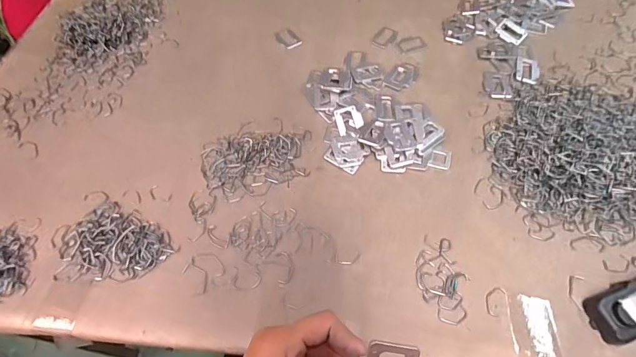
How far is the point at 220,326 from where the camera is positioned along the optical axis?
0.39m

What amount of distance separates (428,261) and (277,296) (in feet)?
0.60

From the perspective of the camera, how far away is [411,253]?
0.43 metres

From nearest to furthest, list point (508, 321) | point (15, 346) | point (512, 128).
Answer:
point (508, 321), point (512, 128), point (15, 346)

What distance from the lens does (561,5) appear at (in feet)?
2.23

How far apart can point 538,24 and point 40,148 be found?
859 mm

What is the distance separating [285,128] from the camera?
537 mm

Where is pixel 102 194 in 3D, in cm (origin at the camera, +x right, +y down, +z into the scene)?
(-28.8, 2.1, 47.8)

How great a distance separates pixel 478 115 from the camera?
0.55m

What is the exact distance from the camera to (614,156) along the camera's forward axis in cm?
46.8

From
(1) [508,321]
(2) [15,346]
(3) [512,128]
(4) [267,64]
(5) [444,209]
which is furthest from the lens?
(2) [15,346]

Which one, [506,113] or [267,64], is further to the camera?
[267,64]

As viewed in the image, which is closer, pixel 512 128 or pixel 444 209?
pixel 444 209

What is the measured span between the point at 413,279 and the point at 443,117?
262mm

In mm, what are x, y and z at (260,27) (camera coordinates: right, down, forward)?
(-109, -288, 685)

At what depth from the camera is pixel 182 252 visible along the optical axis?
435 mm

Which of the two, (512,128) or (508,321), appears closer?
(508,321)

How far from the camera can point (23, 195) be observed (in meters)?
0.49

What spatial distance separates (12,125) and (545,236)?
2.531ft

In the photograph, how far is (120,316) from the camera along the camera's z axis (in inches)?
15.56

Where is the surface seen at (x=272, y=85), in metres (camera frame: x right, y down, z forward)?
(-0.075, -0.154, 0.596)

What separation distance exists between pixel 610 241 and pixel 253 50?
1.981 feet

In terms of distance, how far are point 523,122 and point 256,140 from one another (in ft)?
1.29
